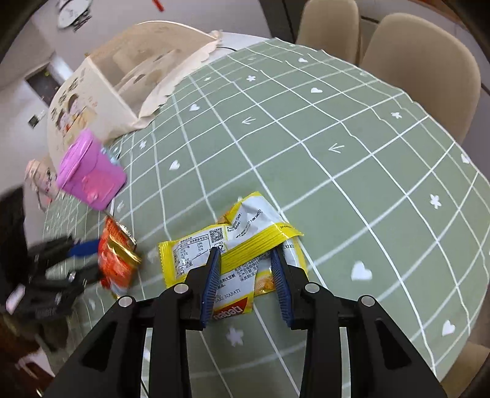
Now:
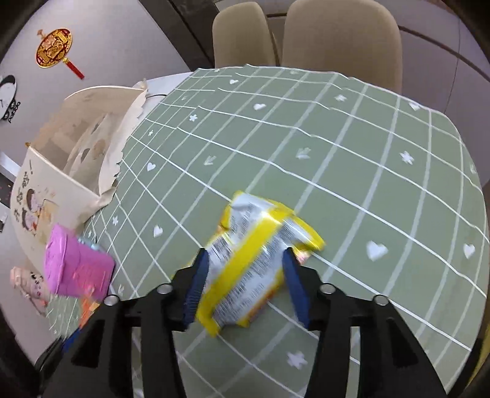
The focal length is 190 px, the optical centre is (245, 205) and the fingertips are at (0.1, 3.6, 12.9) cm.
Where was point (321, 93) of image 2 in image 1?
[380, 103]
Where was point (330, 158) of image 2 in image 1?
[359, 163]
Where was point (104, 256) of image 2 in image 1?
[119, 171]
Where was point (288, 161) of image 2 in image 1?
[318, 149]
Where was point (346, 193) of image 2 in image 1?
[359, 204]
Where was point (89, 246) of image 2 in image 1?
[109, 158]
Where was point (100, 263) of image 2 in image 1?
[113, 176]
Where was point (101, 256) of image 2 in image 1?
[116, 170]
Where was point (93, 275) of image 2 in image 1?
[101, 184]
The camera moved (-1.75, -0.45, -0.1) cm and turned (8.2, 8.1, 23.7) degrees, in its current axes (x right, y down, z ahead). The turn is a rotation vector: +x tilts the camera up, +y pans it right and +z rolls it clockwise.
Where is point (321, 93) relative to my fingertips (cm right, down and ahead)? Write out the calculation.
In image 1: (380, 103)
Lens distortion: too large to triangulate
Depth by eye: about 19.3 cm
Right of the camera: about 9.5 cm
Down from the camera: about -14.0 cm
From the fingertips = (right, down, depth) - fingertips = (9.5, -14.0, 19.3) - (0.1, 3.6, 12.9) = (9.4, -17.6, 6.4) cm
Between the fingers? no
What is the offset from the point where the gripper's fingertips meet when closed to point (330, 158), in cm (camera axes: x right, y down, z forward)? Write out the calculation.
In image 1: (359, 163)
Lens distortion: too large to triangulate
Depth by eye: about 15.5 cm
Right of the camera: about 7.7 cm
Down from the camera: about -4.3 cm
From the fingertips = (right, down, depth) - fingertips = (7.7, -4.3, 15.5) - (0.1, 3.6, 12.9) = (7.6, -7.9, 2.6) cm
Between the fingers? no
